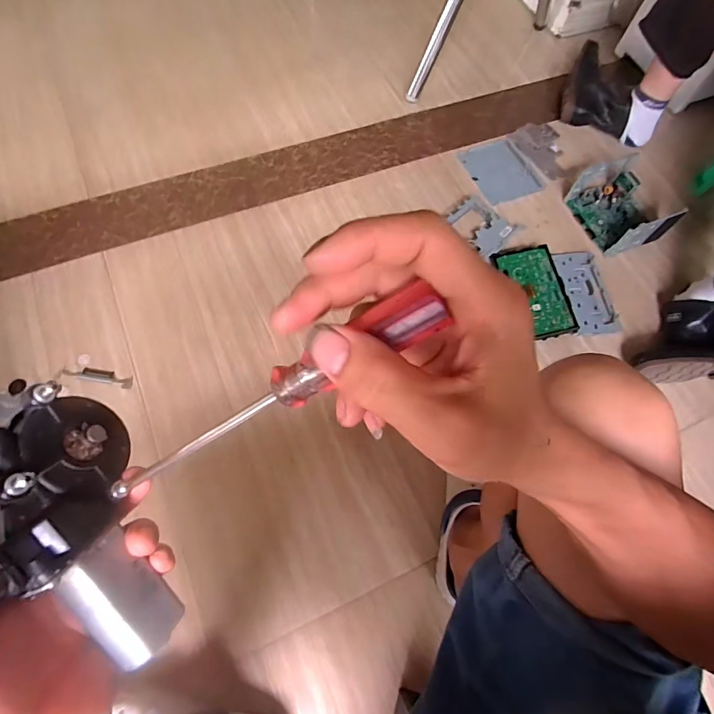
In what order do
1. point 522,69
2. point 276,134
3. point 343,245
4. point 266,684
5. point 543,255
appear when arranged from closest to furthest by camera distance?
1. point 343,245
2. point 266,684
3. point 543,255
4. point 276,134
5. point 522,69

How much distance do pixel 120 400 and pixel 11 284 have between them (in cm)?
33.8

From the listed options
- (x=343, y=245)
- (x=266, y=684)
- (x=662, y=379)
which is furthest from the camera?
(x=662, y=379)

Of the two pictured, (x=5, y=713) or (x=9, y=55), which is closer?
(x=5, y=713)

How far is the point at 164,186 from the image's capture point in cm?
96.1

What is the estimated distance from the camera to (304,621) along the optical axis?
25.33 inches

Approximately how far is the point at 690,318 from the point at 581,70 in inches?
26.43

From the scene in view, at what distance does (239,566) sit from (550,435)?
0.623 meters

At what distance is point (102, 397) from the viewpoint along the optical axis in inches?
29.50

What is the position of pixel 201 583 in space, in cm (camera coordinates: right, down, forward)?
(-24.1, 35.1, 65.3)

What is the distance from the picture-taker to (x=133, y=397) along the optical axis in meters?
0.757

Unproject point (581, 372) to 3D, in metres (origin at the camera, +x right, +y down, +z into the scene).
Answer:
(0.180, 0.013, 0.338)

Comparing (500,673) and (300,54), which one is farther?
(300,54)

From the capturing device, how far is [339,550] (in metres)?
0.684

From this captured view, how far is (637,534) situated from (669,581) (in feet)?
0.132

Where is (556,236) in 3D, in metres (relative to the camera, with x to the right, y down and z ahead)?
(0.450, -0.272, 0.953)

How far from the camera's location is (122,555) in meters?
0.217

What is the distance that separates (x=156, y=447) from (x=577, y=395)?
656mm

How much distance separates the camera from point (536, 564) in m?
0.341

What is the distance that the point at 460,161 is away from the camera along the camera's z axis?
99.3cm

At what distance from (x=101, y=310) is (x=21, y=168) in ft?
1.476

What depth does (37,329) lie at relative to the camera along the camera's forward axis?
0.792m

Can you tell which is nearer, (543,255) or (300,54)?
(543,255)
